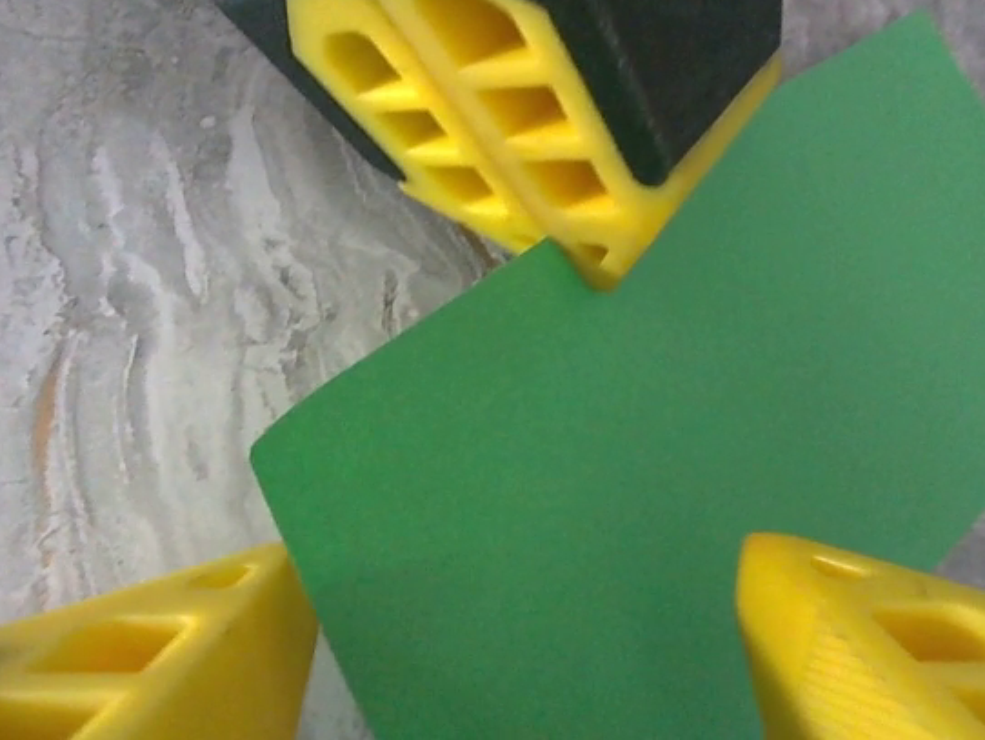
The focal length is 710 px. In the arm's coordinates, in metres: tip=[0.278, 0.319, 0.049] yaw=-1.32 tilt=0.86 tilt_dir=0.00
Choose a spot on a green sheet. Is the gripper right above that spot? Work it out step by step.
Green sheet: pixel (517, 499)
Where the gripper would land: (519, 574)
Offset right in the picture ~ 0.000 m
Offset up in the picture ~ 0.010 m
Picture right, in the arm's axes = (cos(yaw), sin(yaw)) = (cos(-1.32), sin(-1.32)) = (0.248, -0.969)
Picture up, in the arm's axes = (-sin(yaw), cos(yaw)) = (0.969, 0.248)
Move = offset right * picture right + offset up * picture up = 0.000 * (0.248, -0.969) + 0.010 * (0.969, 0.248) = (0.010, 0.002) m
Target = tip + move = (0.278, 0.319) + (0.010, 0.002) = (0.288, 0.321) m
Distance to move = sqrt(0.010**2 + 0.002**2) = 0.010 m
Lined up (within 0.02 m)? 0.010 < 0.02, so yes
